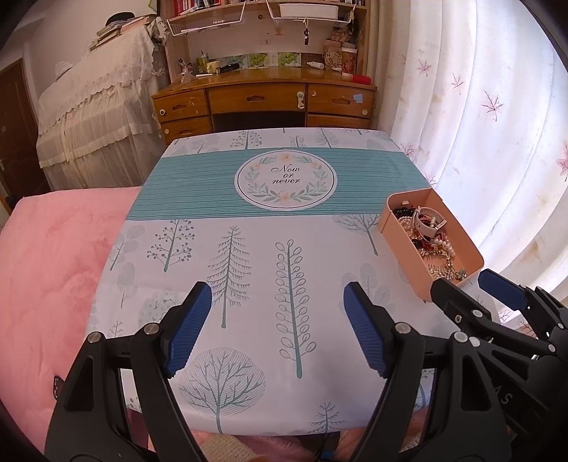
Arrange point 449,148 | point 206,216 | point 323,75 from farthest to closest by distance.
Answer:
point 323,75, point 449,148, point 206,216

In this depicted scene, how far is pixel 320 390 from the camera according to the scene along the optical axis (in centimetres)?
18.2

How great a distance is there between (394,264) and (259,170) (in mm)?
316

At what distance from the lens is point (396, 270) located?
0.277m

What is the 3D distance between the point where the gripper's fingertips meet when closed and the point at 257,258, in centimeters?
17.6

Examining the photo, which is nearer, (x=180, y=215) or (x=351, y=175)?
(x=180, y=215)

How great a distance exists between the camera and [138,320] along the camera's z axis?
0.771ft

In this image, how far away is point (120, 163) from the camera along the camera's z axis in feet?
3.624

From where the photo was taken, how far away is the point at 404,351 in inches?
2.26

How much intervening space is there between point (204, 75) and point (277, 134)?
101.4 cm

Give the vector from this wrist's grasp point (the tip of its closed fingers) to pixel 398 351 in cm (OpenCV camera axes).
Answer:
(4.4, 1.1, -7.1)

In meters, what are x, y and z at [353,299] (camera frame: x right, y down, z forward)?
(0.038, 0.039, 0.101)

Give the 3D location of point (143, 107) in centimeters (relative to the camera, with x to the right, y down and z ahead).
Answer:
(-79.0, -67.8, 97.5)

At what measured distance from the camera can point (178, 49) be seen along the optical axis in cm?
98.2

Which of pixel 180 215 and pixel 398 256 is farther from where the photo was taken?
pixel 180 215

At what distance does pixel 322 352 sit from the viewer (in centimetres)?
21.3

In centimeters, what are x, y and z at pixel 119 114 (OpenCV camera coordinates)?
(-89.4, -61.2, 87.4)

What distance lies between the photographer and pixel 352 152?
493 millimetres

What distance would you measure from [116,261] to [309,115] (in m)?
1.019

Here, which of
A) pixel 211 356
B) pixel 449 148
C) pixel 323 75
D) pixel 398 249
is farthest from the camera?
pixel 323 75

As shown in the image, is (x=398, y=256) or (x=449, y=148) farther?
(x=449, y=148)

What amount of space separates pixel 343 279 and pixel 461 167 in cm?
42.5

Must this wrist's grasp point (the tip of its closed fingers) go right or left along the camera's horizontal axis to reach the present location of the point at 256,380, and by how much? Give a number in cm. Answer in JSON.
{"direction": "left", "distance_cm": 2.3}

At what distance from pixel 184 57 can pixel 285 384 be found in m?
1.716

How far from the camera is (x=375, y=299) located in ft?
0.828

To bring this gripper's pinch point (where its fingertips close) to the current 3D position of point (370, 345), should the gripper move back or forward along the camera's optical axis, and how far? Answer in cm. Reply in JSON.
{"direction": "back", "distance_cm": 5.7}

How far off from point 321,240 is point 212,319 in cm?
18.9
